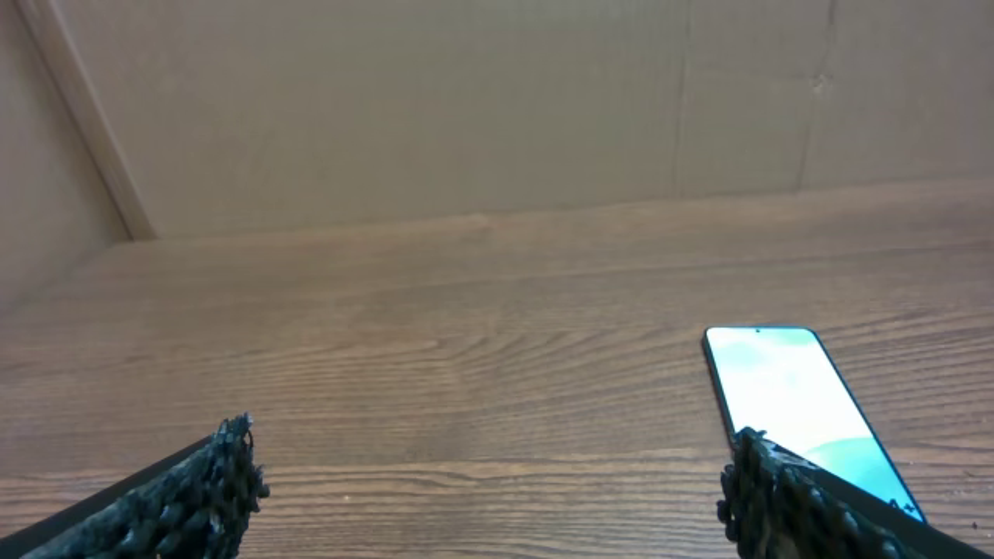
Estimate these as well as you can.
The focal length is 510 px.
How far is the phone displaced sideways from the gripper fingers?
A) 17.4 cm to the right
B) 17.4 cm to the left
A) 17.4 cm to the right
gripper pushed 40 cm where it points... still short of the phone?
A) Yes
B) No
B) No
